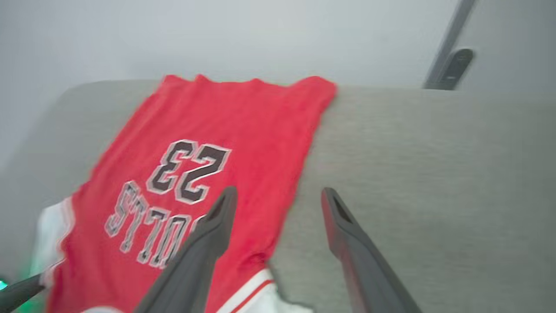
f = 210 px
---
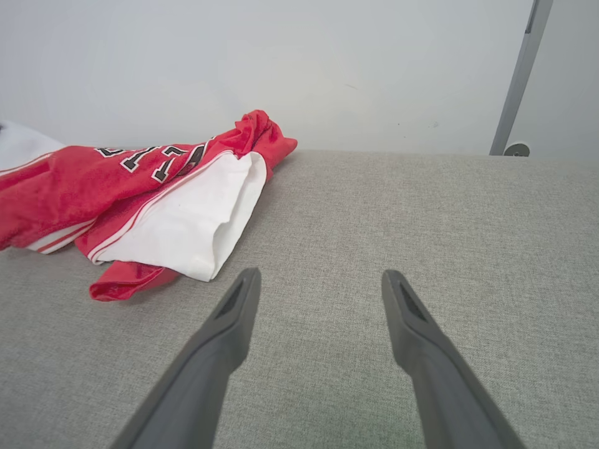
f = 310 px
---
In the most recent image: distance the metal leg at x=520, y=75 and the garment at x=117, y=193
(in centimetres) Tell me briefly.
~59.8cm
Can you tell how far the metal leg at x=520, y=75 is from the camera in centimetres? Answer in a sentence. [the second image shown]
Its depth is about 47.3cm.
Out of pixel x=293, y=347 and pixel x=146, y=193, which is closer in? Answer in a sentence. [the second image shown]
It's pixel x=293, y=347.
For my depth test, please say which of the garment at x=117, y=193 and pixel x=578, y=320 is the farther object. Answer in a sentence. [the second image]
I think the garment at x=117, y=193.
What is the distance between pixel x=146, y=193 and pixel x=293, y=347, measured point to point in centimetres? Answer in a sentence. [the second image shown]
It comes to 22.1cm.
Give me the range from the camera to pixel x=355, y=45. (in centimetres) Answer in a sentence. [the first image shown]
It's about 46.3cm away.
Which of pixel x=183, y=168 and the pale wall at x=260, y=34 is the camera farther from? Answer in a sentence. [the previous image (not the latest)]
The more distant is the pale wall at x=260, y=34.
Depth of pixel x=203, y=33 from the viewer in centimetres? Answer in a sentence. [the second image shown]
Its depth is about 54.2cm.
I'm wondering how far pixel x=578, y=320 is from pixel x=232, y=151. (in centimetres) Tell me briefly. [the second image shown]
Approximately 31.3cm.
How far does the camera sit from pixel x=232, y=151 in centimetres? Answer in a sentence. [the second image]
Pixel x=232, y=151 sits about 31.3cm away.
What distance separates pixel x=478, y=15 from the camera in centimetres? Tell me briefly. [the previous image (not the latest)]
Around 35.3cm.
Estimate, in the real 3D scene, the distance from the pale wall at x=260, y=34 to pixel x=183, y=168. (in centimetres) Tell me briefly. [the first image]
Estimated: 37.8cm.
